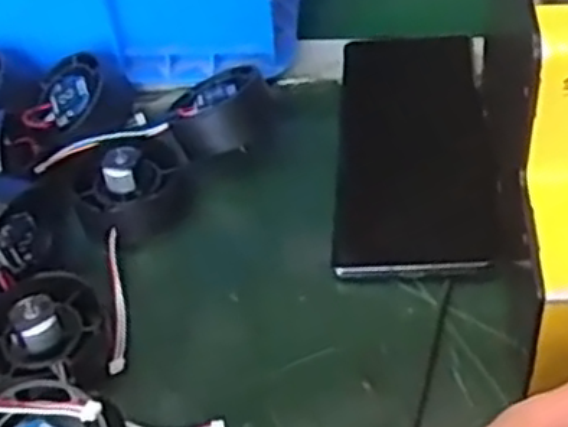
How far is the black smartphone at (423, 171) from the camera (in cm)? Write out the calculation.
Opposite edges: (413, 38), (413, 275)
Physical size parallel to the image plane ≈ 12.3 cm
Size in pixels = 275 − 38 = 237 px
Focal length ≈ 880 px
Distance from the camera = focal length × physical size / size in pixels = 880 × 12.3 / 237 = 45.7 cm
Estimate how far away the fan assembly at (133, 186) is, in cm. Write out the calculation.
Opposite edges: (85, 204), (183, 154)
Physical size parallel to the image plane ≈ 5.3 cm
Size in pixels = √((183 − 85)² + (204 − 154)²) = 110 px
Distance from the camera = focal length × physical size / size in pixels = 880 × 5.3 / 110 = 42.4 cm
